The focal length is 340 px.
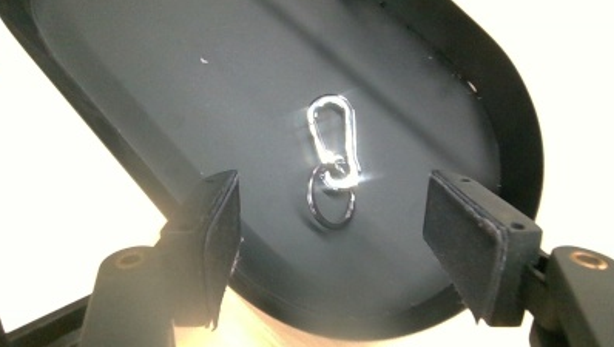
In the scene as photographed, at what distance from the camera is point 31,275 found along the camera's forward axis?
15.1cm

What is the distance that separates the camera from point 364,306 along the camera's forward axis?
0.151 m

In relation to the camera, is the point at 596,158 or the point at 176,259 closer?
the point at 176,259

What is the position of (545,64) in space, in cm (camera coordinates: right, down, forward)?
(12.8, -5.9, 18.0)

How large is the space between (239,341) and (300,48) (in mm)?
145

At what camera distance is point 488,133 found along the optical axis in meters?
0.168

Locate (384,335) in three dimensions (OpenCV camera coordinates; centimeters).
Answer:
(3.0, 6.2, 12.8)

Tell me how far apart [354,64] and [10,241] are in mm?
187

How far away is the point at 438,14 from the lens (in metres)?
0.162

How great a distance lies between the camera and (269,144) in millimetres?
165

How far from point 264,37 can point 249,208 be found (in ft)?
0.296

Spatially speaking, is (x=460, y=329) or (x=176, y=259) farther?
(x=460, y=329)

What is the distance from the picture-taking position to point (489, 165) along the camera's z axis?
16.5 centimetres

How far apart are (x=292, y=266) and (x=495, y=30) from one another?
166 millimetres

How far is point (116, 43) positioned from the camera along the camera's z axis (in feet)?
0.575

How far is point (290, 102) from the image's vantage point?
170 mm

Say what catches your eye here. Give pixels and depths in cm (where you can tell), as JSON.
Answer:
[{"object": "key ring", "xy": [332, 173]}, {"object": "black oval tray", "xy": [131, 82], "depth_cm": 17.1}]

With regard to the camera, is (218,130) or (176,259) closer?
(176,259)
